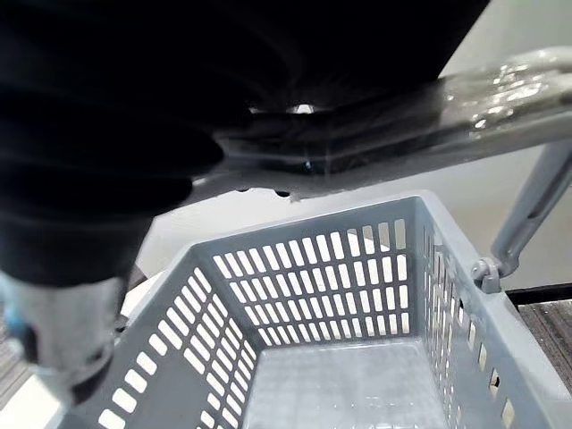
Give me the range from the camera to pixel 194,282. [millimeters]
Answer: Around 288 millimeters.
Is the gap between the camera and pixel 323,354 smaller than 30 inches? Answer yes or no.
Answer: Yes.
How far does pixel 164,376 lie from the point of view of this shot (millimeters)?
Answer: Around 233 millimeters.
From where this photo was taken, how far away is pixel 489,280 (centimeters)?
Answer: Around 12.9 centimeters.
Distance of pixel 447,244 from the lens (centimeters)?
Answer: Around 17.4 centimeters.
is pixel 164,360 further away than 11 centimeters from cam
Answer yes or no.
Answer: Yes.
